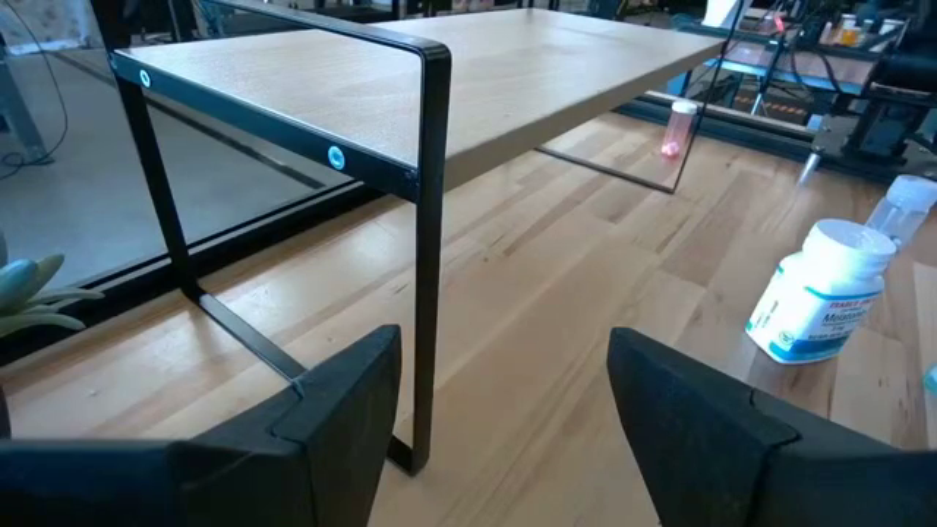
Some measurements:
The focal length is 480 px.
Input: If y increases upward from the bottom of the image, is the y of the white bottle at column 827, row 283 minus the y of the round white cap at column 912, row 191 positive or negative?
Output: Negative
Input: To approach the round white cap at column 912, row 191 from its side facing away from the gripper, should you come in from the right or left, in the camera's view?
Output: Right
